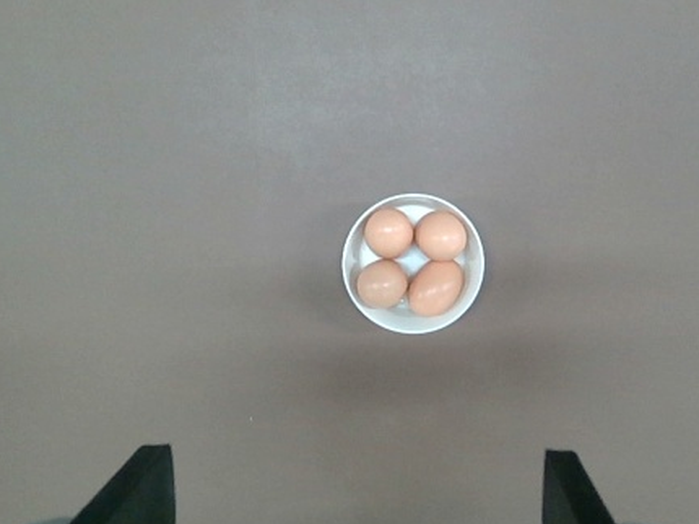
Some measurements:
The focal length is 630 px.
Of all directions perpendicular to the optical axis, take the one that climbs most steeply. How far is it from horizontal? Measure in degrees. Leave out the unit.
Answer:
10
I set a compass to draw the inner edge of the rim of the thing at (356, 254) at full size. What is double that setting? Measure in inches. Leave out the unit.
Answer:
4
